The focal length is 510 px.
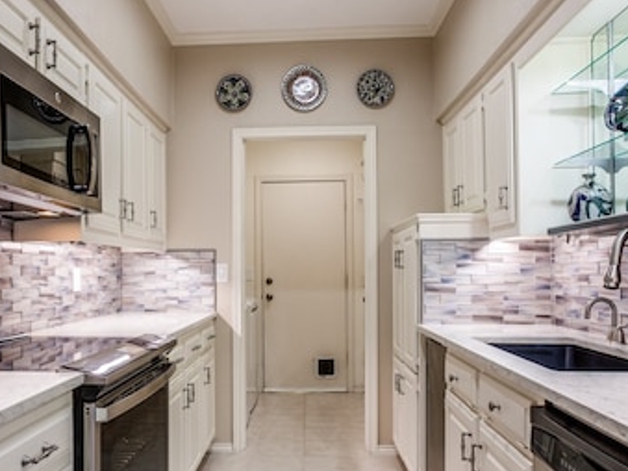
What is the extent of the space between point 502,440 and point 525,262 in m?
1.34

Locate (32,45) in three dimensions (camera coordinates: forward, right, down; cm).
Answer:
(168, -95, -63)

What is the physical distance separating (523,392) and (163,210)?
2421 mm

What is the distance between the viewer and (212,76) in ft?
11.1

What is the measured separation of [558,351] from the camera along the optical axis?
206cm

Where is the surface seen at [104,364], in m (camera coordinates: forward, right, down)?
(1.40, -0.60, 0.37)

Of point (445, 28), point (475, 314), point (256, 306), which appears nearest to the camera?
point (475, 314)

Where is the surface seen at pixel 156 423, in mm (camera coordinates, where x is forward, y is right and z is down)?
(1838, -598, 713)

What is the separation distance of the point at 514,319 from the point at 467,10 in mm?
1598

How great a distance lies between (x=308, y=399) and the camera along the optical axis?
4.52 metres

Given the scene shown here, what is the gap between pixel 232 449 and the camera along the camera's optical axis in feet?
10.5

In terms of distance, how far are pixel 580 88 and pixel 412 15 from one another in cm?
133

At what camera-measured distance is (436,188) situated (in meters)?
3.36

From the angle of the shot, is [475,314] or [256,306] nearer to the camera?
[475,314]

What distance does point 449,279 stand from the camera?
2.64m

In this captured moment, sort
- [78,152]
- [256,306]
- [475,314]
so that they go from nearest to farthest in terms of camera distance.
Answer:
[78,152] < [475,314] < [256,306]

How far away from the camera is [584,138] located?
89.3 inches

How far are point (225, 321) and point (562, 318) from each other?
1915 mm

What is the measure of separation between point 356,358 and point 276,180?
1.86 metres

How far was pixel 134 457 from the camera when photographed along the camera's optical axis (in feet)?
5.21

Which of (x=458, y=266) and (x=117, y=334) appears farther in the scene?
(x=458, y=266)

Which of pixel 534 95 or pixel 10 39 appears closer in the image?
pixel 10 39

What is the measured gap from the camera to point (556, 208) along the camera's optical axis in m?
2.25
